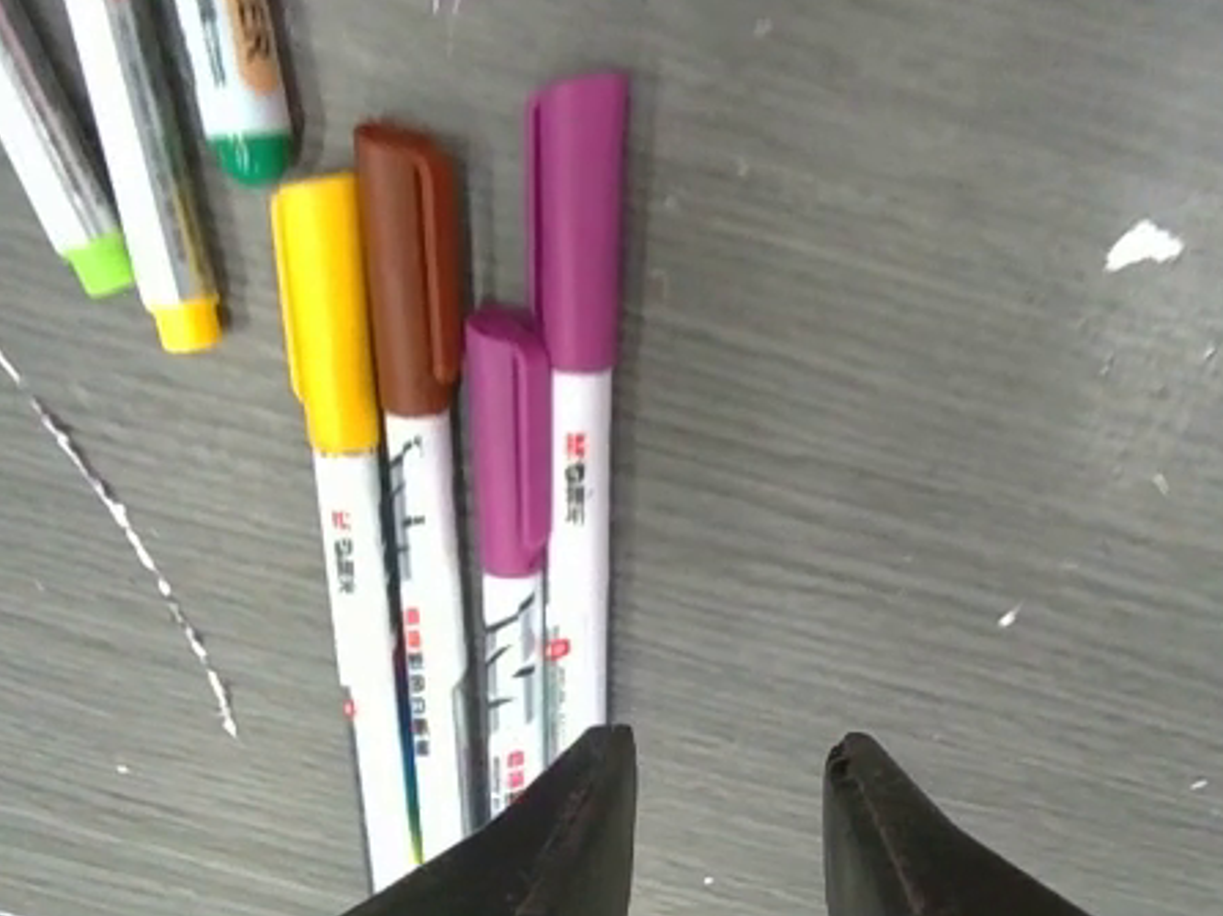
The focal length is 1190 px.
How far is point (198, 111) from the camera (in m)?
0.16
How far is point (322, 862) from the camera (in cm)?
23.5
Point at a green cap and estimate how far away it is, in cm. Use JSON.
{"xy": [102, 259], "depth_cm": 17.6}
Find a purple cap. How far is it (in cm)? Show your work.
Pixel: (577, 108)
Edges: (577, 78), (577, 371)
Apparent size = 371 - 78 = 293 px
True size ≈ 4.0 cm
Depth = focal length · true size / apparent size = 1190 · 4.0 / 293 = 16.2 cm
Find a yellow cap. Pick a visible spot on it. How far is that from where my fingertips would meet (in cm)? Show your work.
Where the fingertips would meet: pixel (721, 760), depth ≈ 14.9 cm
Yellow cap: pixel (319, 237), depth ≈ 17.2 cm
Ahead = object depth - fingertip depth = 17.2 - 14.9 = 2.3 cm
Right of the fingertips ≈ -5.9 cm
Down from the fingertips ≈ -7.3 cm
Straight-line distance = √(ahead² + right² + down²) = √(2.3² + (-5.9)² + (-7.3)²) = 9.7 cm
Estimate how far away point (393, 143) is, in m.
0.17
